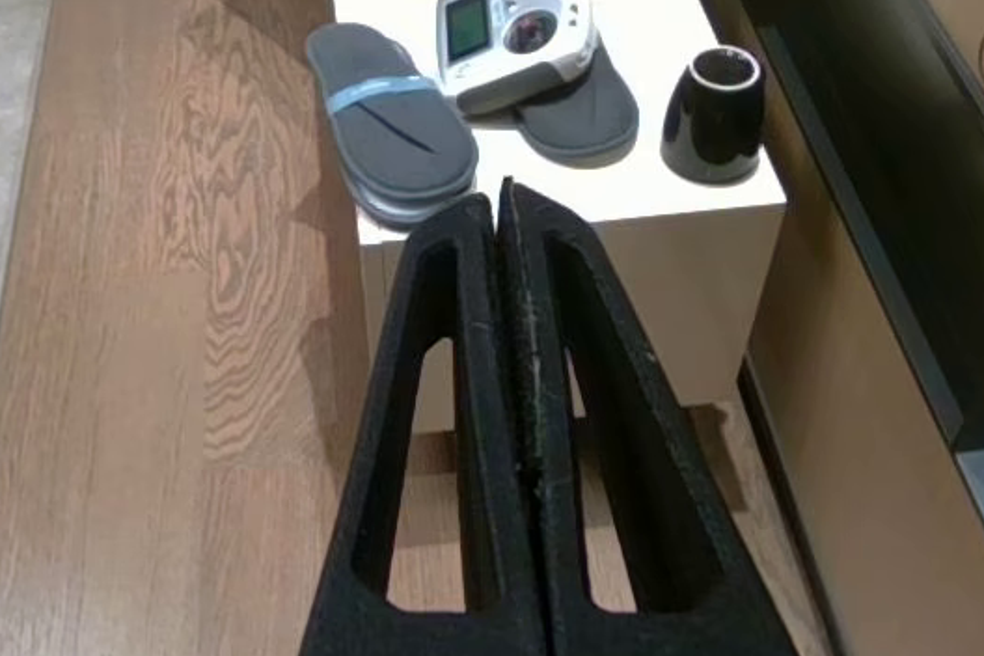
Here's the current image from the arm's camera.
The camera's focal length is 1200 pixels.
- Sliding the black cup straight sideways out of the frame, which way is the shorter trip, right or left?
- right
- To turn away from the black cup, should the wrist camera pan right or left?
- left
